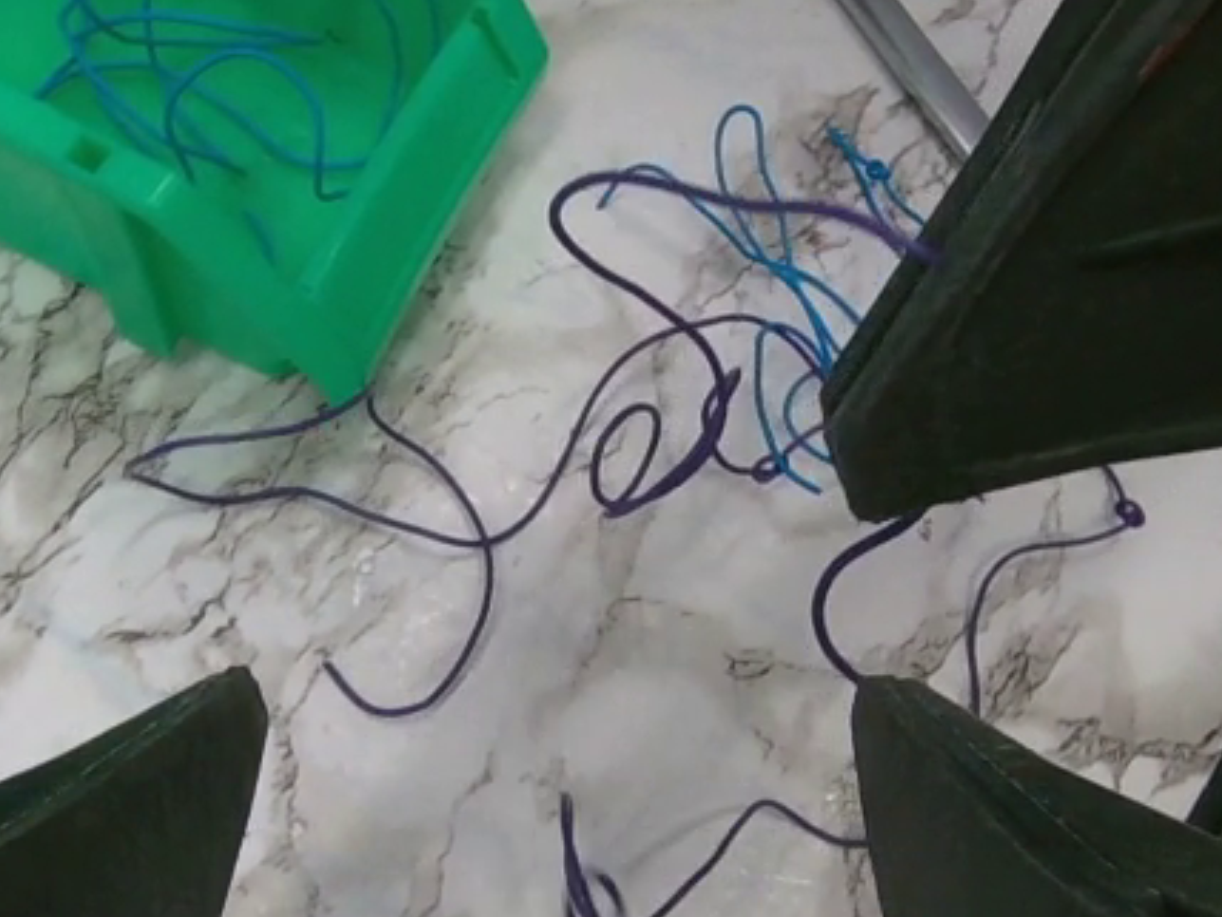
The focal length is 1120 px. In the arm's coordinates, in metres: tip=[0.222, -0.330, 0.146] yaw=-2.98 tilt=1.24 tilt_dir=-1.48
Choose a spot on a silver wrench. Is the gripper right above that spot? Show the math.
Silver wrench: at (935, 84)
Where the gripper would land: (472, 833)
Error right in the image ≈ 0.138 m
Error up in the image ≈ 0.242 m
Image right, in the arm's axes = (cos(yaw), sin(yaw)) = (cos(-2.98), sin(-2.98)) = (-0.987, -0.161)
Image up, in the arm's axes = (-sin(yaw), cos(yaw)) = (0.161, -0.987)
Move = error right × image right + error up × image up = 0.138 × (-0.987, -0.161) + 0.242 × (0.161, -0.987) = (-0.097, -0.261) m
New position = tip + move = (0.222, -0.330) + (-0.097, -0.261) = (0.125, -0.591) m
Distance to move = √((-0.097)² + (-0.261)²) = 0.278 m
Lined up (within 0.02 m)? 0.278 ≥ 0.02, so no
